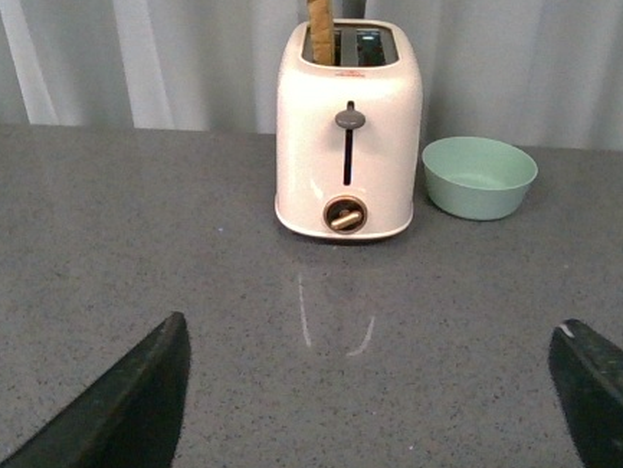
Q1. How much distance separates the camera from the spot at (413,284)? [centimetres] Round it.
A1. About 51 cm from the camera.

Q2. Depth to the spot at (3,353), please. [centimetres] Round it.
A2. The spot at (3,353) sits about 44 cm away.

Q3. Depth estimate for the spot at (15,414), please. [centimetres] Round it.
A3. 39 cm from the camera.

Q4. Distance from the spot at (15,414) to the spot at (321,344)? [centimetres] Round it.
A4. About 22 cm.

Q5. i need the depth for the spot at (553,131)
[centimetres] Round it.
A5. Maybe 76 cm.

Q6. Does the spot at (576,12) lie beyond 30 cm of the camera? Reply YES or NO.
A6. YES

